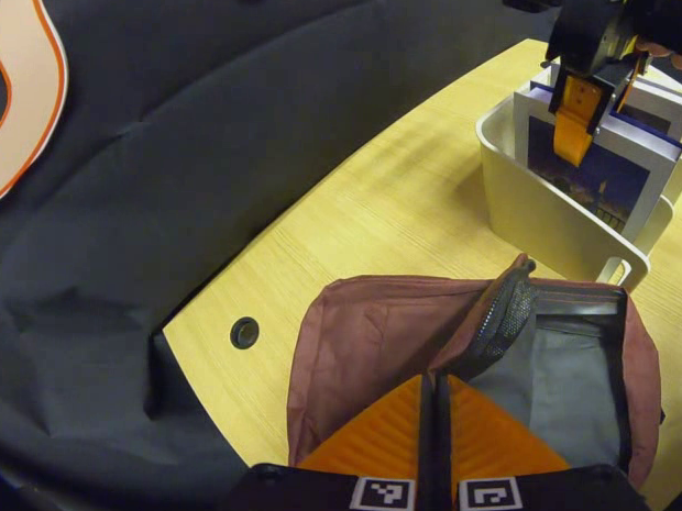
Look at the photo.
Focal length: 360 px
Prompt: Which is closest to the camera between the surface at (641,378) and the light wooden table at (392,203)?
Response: the surface at (641,378)

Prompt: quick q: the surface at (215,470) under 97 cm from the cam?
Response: yes

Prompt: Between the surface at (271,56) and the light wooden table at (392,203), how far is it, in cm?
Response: 30.9 cm

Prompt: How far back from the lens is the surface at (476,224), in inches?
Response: 18.7 in

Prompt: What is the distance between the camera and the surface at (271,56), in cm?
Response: 35.9 cm

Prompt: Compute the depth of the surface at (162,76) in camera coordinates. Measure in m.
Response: 0.293 m

